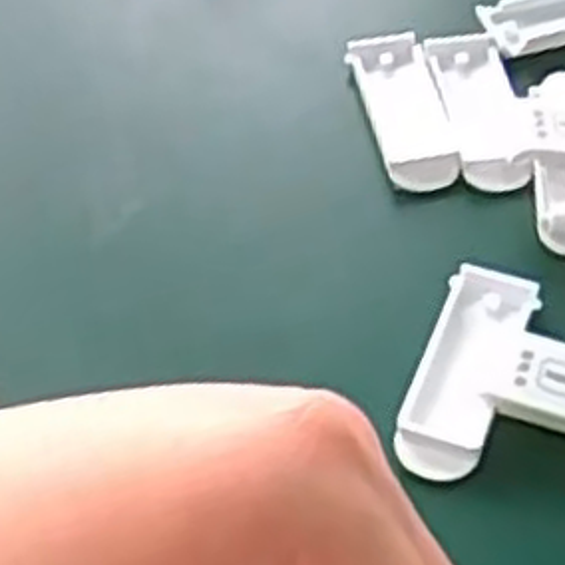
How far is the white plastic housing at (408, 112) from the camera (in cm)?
38.0
